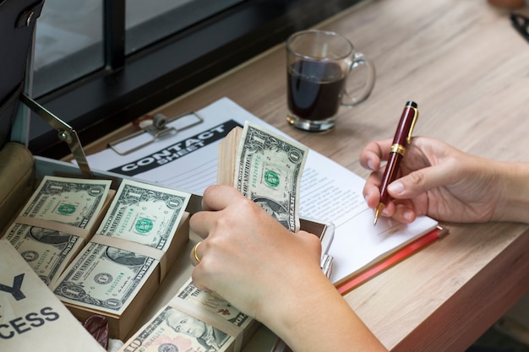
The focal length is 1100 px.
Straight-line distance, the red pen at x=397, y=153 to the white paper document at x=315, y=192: 97 mm.
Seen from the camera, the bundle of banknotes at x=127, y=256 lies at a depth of 962 mm.
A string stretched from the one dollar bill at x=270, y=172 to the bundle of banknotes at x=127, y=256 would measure 156 mm.
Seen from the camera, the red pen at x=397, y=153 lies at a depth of 1140 mm.
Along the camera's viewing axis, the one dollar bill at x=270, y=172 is 1020 mm out.
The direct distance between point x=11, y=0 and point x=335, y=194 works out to 428 mm.
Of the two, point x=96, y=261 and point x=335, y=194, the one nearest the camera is point x=96, y=261.
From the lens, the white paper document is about 1170 mm away.
